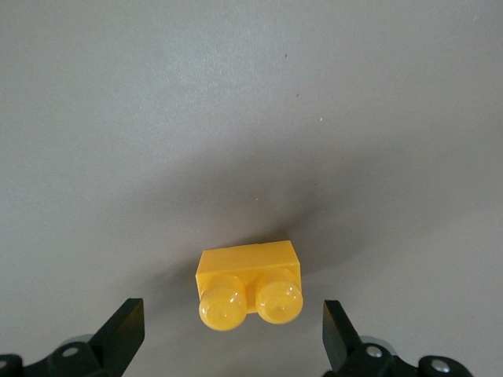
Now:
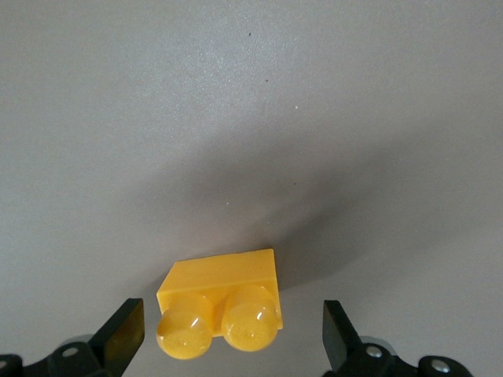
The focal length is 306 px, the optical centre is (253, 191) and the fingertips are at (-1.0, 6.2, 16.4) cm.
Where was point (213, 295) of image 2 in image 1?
[245, 277]
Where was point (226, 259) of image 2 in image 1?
[250, 248]
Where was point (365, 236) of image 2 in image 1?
[371, 229]
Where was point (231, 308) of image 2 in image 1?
[263, 286]
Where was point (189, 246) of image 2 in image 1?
[206, 239]
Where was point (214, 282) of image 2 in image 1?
[244, 266]
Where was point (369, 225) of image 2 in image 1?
[374, 220]
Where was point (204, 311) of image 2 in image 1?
[238, 290]
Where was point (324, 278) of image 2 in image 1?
[336, 267]
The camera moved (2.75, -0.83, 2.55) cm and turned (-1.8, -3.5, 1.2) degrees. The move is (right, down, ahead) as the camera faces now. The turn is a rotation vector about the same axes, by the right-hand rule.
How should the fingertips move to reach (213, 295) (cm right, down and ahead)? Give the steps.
Match in image 1: (245, 277)
Lens distortion: small
Corrected for the turn = (245, 277) rotated by (1.8, 3.5, -1.2) degrees = (265, 267)
Shift in x = 265 - 213 = 52 px
Pixels from centre = 265 - 253 = 12 px
Depth = (focal length * move right - pixels from centre * move ahead) / shift = (306 * 2.75 - 12 * 2.55) / 52 = (841.5 - 30.6) / 52 = 810.9 / 52 = 15.6 cm
Right of the camera = (x - centre x) * depth / focal length = (213 - 253) * 15.6 / 306 = -2.0 cm
Down from the camera = (y - centre y) * depth / focal length = (295 - 191) * 15.6 / 306 = 5.3 cm
From the fingertips = (right, down, depth) - fingertips = (-2.0, 5.3, 15.6) - (-1.0, 6.2, 16.4) = (-1.0, -0.9, -0.8) cm
Between the fingers? yes
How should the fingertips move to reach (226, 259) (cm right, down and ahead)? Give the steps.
Match in image 1: (250, 248)
Lens distortion: small
Corrected for the turn = (250, 248) rotated by (1.8, 3.5, -1.2) degrees = (270, 238)
Shift in x = 270 - 226 = 44 px
Pixels from centre = 270 - 253 = 17 px
Depth = (focal length * move right - pixels from centre * move ahead) / shift = (306 * 2.75 - 17 * 2.55) / 44 = (841.5 - 43.35) / 44 = 798.15 / 44 = 18.1 cm
Right of the camera = (x - centre x) * depth / focal length = (226 - 253) * 18.1 / 306 = -1.6 cm
Down from the camera = (y - centre y) * depth / focal length = (259 - 191) * 18.1 / 306 = 4.0 cm
From the fingertips = (right, down, depth) - fingertips = (-1.6, 4.0, 18.1) - (-1.0, 6.2, 16.4) = (-0.6, -2.2, 1.7) cm
Between the fingers? no
